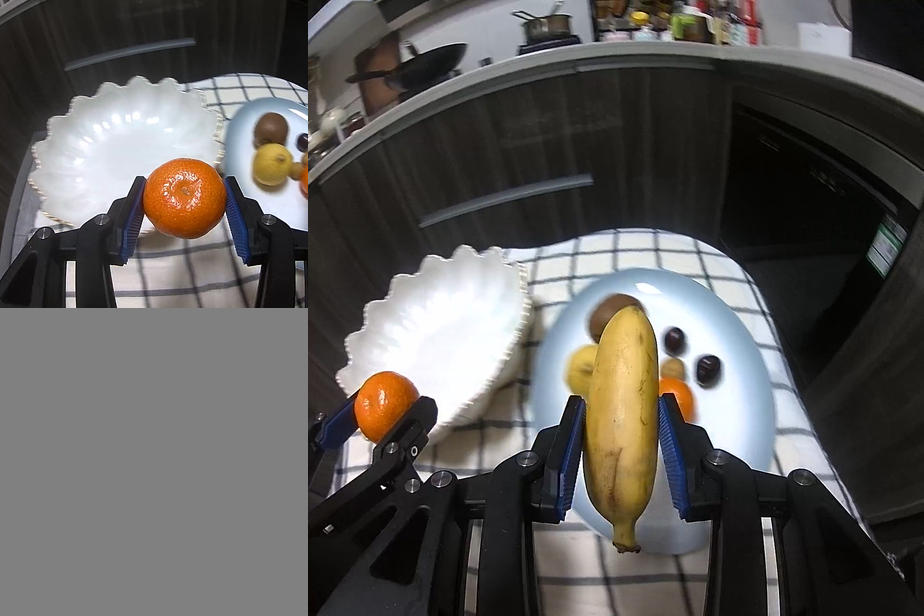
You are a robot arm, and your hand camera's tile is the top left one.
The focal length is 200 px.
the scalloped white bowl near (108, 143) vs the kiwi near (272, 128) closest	the kiwi
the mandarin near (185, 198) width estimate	4.2 cm
